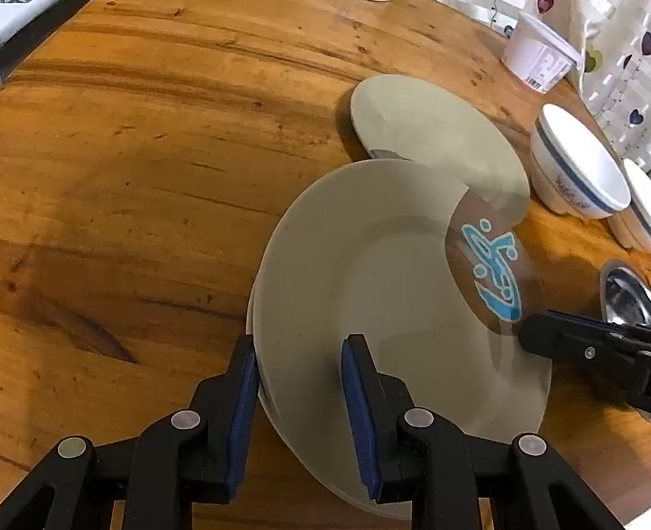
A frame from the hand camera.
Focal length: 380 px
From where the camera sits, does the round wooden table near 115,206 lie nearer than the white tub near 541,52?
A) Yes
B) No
A
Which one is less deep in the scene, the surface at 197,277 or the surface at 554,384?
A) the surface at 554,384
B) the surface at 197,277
B
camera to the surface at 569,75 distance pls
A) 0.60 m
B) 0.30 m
A
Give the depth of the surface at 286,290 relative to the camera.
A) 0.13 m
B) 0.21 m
A
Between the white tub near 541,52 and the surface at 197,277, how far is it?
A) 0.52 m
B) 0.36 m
A
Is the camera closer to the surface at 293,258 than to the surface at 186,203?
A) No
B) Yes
B
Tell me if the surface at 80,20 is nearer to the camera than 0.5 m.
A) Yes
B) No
A
